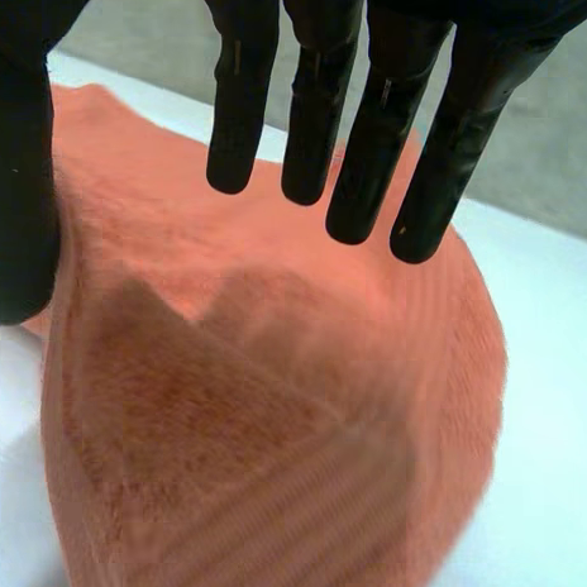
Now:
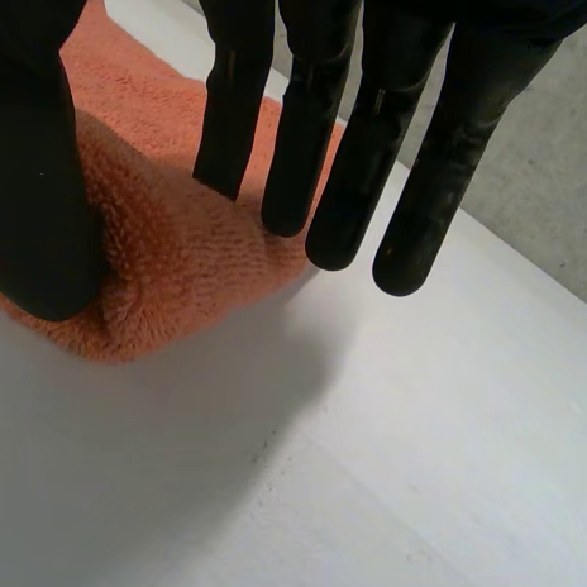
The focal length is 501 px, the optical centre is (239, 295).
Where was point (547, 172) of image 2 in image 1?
[425, 101]
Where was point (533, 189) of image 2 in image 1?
[418, 120]
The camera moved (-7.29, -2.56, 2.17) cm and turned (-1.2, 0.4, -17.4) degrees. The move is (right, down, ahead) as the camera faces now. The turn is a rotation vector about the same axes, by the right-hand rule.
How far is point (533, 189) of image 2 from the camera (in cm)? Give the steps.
Same point in image 1: (418, 120)
Lens distortion: small
Without the rotation = (418, 120) rotated by (1.2, -0.4, 17.4) degrees = (461, 170)
Disparity in x = 461 − 533 = -72 px
Pixels from centre = 461 − 239 = 222 px
Depth = (focal length × move right − pixels from centre × move ahead) ÷ disparity = (501 × (-7.29) − 222 × 2.17) ÷ (-72) = (-3652.29 − 481.74) ÷ (-72) = -4134.03 ÷ (-72) = 57.4 cm
